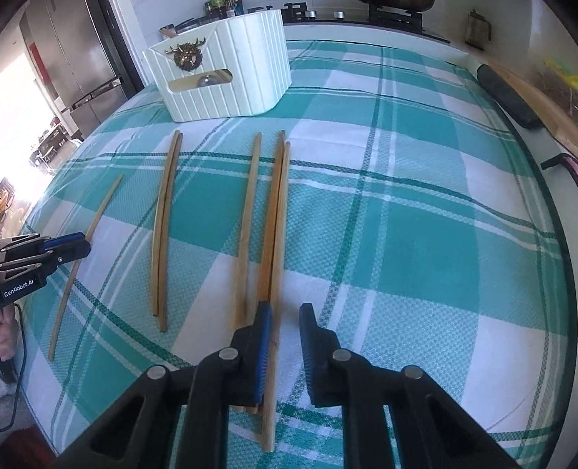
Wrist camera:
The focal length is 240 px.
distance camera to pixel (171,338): 5in.
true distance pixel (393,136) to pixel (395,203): 4in.
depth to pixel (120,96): 29in.
